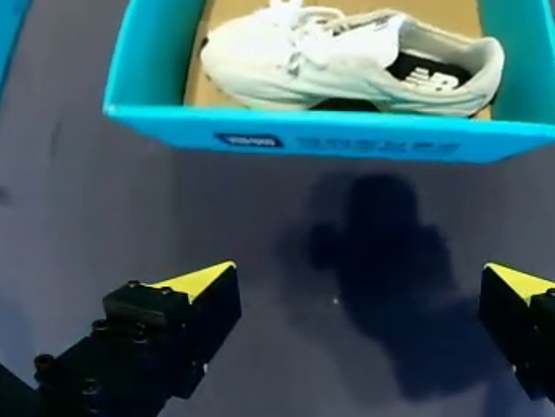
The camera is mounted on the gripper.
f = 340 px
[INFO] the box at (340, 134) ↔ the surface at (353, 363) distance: 255 millimetres.
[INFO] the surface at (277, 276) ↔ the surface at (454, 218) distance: 199 millimetres.
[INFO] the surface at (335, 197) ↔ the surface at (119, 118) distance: 221 millimetres.
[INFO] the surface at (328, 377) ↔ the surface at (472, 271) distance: 200 millimetres.
